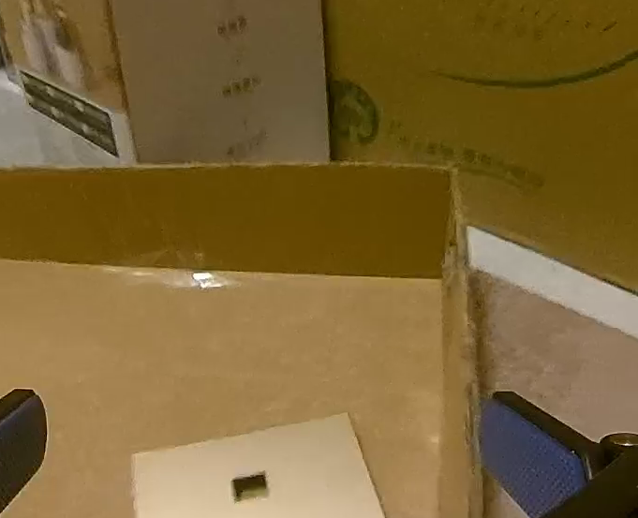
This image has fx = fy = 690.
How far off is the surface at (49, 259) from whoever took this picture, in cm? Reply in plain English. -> From the lens, the surface at (49, 259) is about 36.9 centimetres away.
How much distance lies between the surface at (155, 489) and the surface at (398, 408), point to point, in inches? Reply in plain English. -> From the surface at (155, 489) to the surface at (398, 408) it is 4.1 inches.
